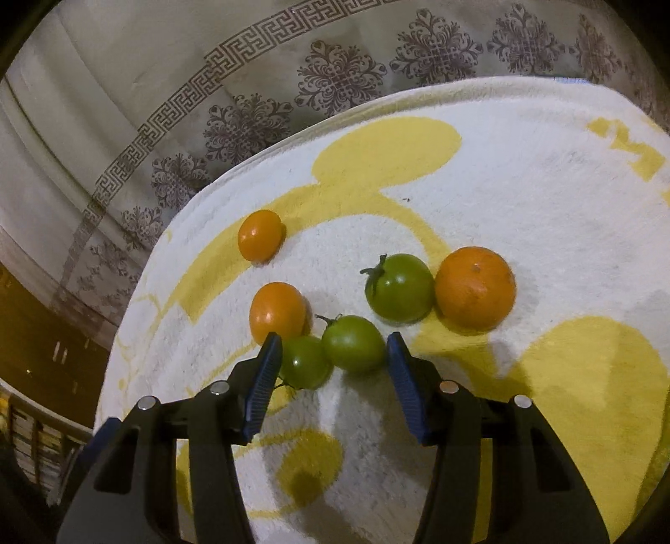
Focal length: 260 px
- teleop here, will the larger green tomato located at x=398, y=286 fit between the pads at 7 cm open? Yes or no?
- Yes
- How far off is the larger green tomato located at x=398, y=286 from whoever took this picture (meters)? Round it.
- 0.11 m or so.
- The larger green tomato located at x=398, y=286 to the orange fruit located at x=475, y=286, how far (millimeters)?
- ~35 mm
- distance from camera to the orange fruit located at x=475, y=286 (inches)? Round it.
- About 4 in.
